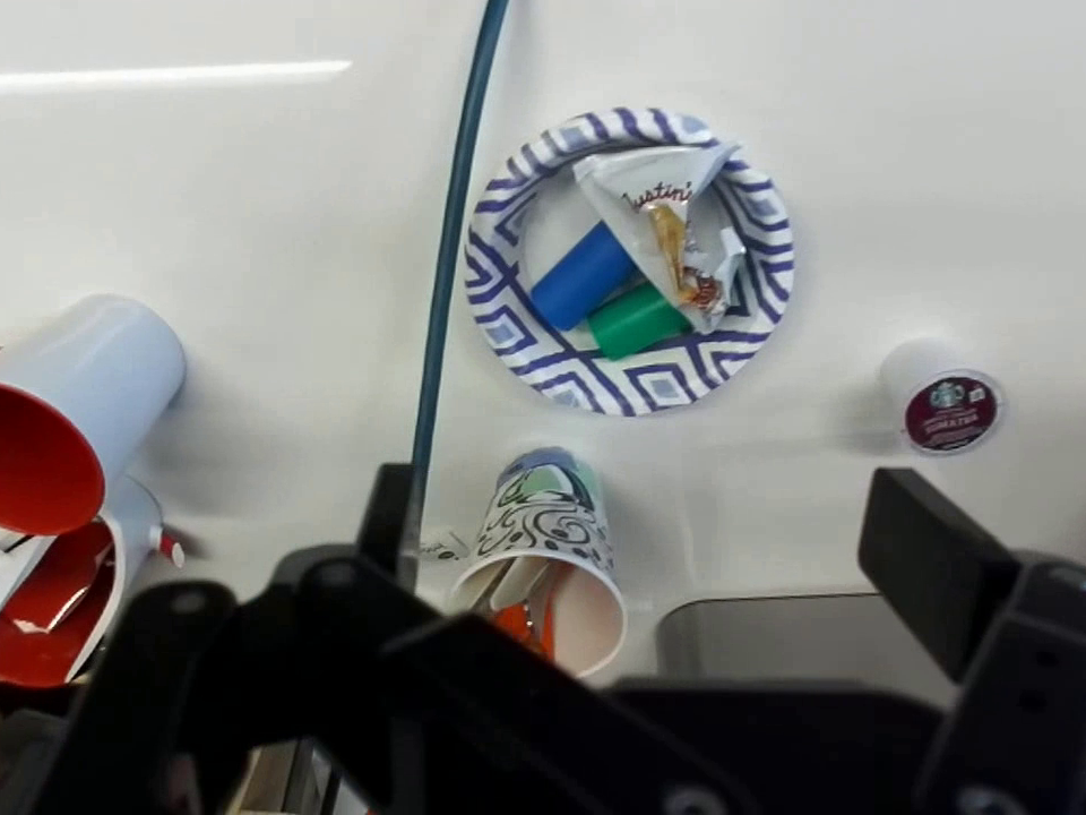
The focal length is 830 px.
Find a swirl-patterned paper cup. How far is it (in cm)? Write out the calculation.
Location: (544, 522)
Endpoints: (483, 526), (615, 580)
Span in pixels = sqrt((615 - 483)^2 + (580 - 526)^2) = 143 px
Physical span ≈ 7.1 cm
Distance = focal length * physical span / span in pixels = 830 * 7.1 / 143 = 41.2 cm
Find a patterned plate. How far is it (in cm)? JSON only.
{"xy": [664, 377], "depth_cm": 41.8}
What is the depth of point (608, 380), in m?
0.425
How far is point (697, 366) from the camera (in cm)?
41.2
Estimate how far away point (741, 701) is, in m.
0.094
